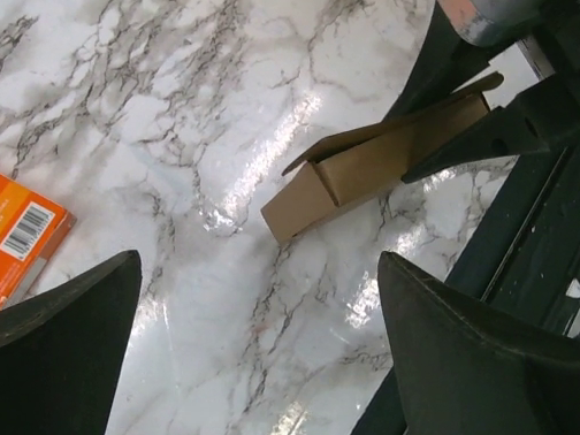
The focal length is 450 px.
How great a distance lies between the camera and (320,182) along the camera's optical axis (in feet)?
0.72

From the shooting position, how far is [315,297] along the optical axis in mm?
326

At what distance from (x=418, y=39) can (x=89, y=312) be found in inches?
14.71

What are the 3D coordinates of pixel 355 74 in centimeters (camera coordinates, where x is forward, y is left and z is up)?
(37.6, -5.4, 12.0)

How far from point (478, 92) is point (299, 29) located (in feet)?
0.57

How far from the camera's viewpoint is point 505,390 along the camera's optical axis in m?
0.07

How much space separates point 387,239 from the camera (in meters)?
0.35

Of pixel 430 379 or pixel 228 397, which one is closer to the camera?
pixel 430 379

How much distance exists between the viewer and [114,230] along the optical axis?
314 millimetres

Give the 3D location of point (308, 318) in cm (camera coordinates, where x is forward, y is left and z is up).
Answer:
(32.2, -1.3, -7.1)

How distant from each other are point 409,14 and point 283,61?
128 mm

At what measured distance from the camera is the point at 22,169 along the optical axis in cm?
31.4

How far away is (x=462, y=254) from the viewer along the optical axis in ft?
1.16

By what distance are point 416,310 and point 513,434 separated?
4.5cm

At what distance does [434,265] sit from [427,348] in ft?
0.84

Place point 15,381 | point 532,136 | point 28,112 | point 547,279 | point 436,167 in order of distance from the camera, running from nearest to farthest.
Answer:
point 15,381
point 532,136
point 436,167
point 28,112
point 547,279

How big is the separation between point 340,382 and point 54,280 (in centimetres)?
20.8

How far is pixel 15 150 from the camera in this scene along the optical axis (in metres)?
0.32

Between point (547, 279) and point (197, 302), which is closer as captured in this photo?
point (197, 302)

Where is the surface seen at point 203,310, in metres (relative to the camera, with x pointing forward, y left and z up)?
(0.312, 0.060, -0.064)

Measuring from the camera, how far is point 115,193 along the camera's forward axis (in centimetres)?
32.0

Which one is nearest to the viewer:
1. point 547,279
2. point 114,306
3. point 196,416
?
point 114,306

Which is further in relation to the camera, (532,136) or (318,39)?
(318,39)
